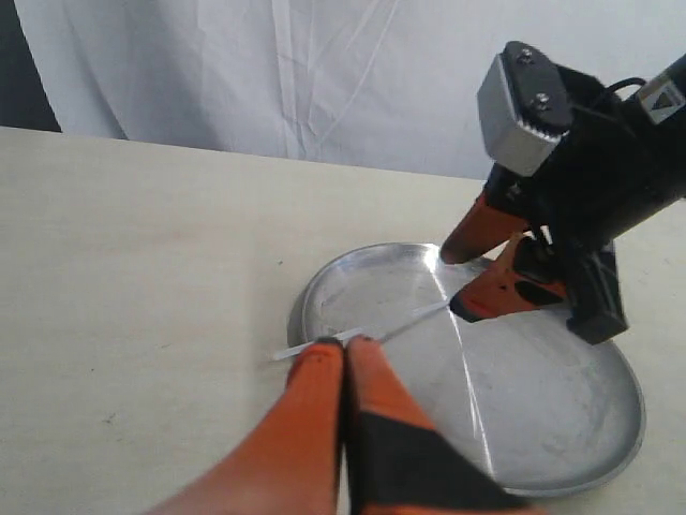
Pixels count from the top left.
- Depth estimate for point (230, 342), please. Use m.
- Depth: 0.387 meters.
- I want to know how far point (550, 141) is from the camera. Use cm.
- Close to 20.3 centimeters.
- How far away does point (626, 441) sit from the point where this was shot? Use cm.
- Approximately 35.4 centimeters.
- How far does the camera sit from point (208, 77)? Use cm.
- 77.9 centimeters or so.
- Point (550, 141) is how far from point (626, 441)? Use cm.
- It's about 25.4 centimeters.
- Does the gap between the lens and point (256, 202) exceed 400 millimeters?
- yes
